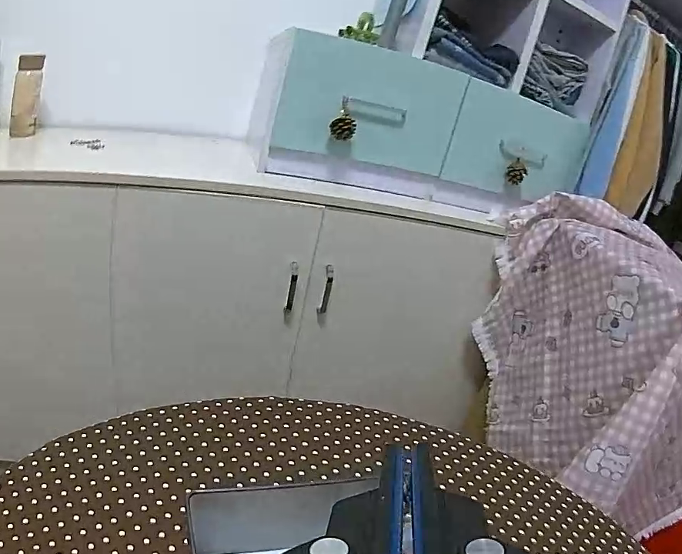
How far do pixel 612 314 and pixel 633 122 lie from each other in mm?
532

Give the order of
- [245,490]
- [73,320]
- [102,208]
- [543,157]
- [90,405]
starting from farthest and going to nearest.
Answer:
1. [543,157]
2. [90,405]
3. [73,320]
4. [102,208]
5. [245,490]

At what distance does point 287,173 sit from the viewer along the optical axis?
2.995 feet

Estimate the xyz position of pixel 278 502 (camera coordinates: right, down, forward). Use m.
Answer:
(-0.036, 0.119, 0.234)

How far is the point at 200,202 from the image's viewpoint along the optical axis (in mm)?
789

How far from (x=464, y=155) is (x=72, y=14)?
102.3 cm

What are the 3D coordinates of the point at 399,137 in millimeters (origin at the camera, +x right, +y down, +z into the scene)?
(110, -283, 930)

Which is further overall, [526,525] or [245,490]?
[526,525]

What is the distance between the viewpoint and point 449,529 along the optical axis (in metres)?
0.08

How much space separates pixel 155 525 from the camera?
0.835 feet

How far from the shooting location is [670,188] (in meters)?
1.06

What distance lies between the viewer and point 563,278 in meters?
0.90

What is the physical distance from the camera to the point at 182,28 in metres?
1.02

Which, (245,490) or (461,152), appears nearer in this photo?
(245,490)

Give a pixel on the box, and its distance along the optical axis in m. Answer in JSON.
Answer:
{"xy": [265, 518], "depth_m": 0.238}

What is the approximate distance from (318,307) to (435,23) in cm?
62.5

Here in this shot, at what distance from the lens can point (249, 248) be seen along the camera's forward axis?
0.85 meters

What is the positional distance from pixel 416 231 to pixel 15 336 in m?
0.82
